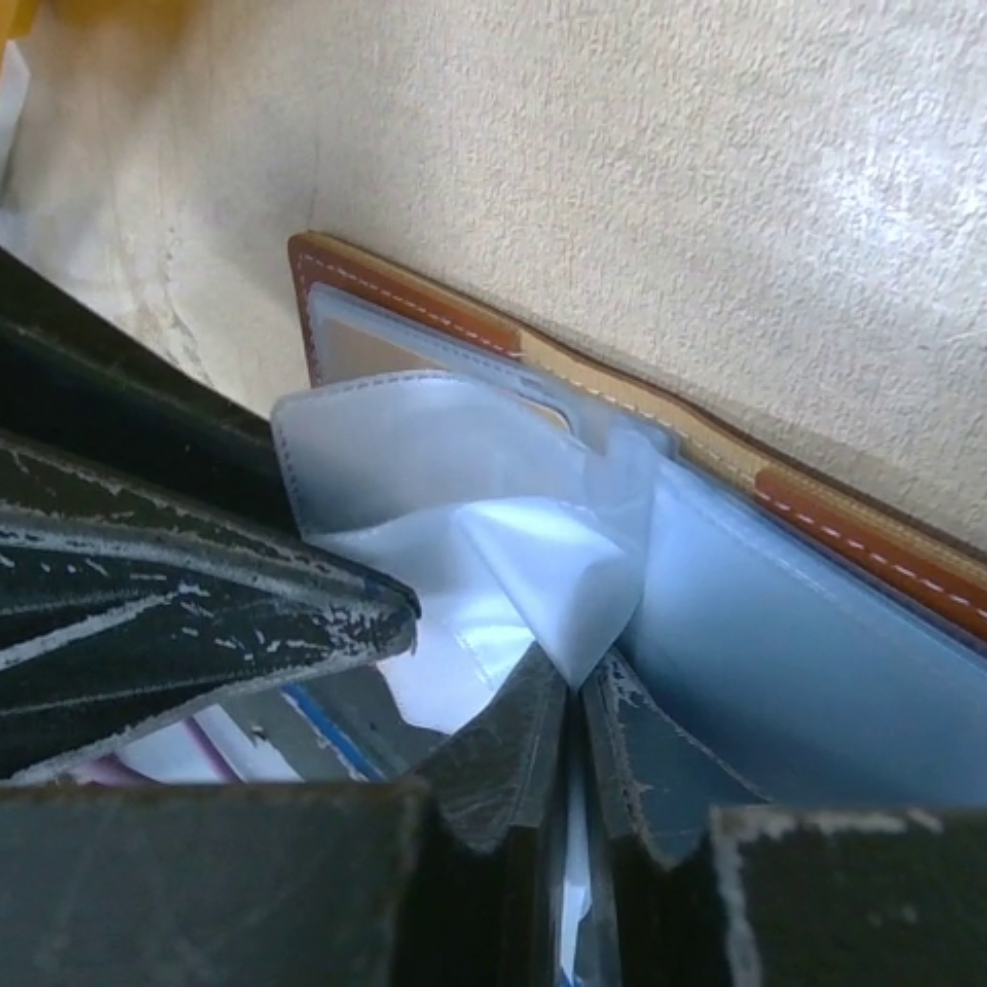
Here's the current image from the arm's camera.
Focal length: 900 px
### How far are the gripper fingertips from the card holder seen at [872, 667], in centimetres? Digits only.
5.7

